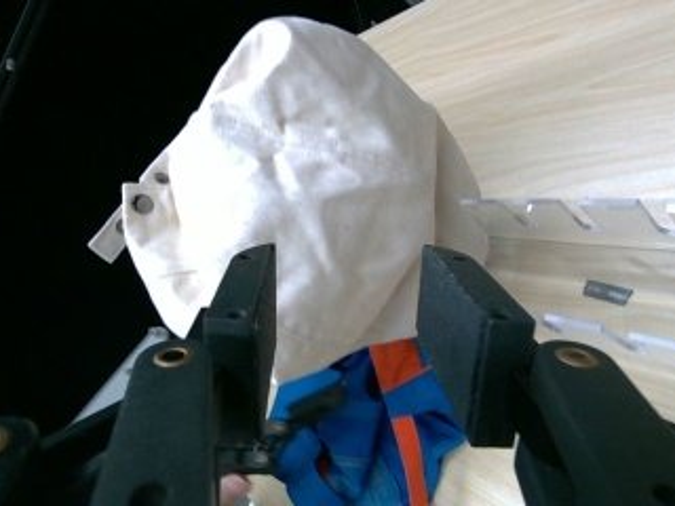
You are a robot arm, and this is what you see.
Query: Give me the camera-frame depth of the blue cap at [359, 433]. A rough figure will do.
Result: around 35 centimetres
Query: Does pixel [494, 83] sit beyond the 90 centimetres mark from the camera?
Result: no
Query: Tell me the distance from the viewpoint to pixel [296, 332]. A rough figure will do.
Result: around 21 centimetres
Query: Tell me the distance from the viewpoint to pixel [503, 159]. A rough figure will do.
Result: around 37 centimetres
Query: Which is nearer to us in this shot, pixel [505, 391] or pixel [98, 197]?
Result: pixel [505, 391]
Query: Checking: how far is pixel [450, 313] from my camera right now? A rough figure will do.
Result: around 9 centimetres
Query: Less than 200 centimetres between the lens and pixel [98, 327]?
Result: yes
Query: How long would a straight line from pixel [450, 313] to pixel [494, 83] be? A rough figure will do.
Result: around 36 centimetres
